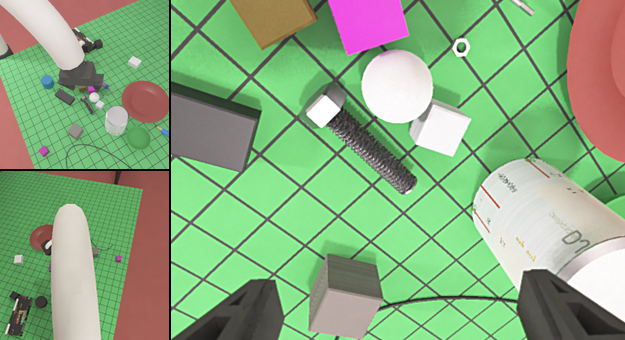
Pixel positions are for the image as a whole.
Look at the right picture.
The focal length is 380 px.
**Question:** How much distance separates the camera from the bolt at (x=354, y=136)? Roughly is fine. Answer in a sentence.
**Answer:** The photo places the bolt at (x=354, y=136) at a depth of 9 in.

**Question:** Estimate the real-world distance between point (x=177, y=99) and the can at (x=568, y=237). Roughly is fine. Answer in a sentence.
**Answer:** Taking depth into account, point (x=177, y=99) and the can at (x=568, y=237) are 8 in apart.

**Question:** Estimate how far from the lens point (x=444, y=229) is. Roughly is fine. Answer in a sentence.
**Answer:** In this image, the depth of point (x=444, y=229) is roughly 11 in.

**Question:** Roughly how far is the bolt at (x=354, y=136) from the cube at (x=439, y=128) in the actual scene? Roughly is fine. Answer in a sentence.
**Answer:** The estimated distance from the cube at (x=439, y=128) to the bolt at (x=354, y=136) is 2 in.

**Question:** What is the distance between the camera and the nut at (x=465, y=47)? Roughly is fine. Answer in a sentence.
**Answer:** The camera is separated from the nut at (x=465, y=47) by 9 in.

